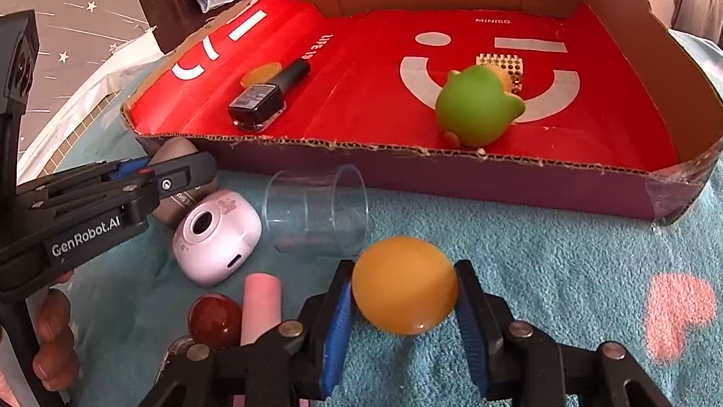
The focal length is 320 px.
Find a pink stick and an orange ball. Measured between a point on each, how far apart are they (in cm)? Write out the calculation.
Pink stick: pixel (261, 306), depth ≈ 11.5 cm
Orange ball: pixel (404, 286), depth ≈ 10.5 cm
Gap in the image plane ≈ 6.0 cm
Depth gap = 11.5 − 10.5 = 1.0 cm
Total distance = √(gap in the image plane² + depth gap²) = √(6.0² + 1.0²) = 6.1 cm
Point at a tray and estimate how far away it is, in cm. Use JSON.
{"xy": [455, 170], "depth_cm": 12.2}
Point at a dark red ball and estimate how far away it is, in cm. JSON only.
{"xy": [215, 320], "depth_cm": 10.6}
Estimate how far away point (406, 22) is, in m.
0.300
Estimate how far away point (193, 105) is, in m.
0.224
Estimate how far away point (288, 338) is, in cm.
7.3
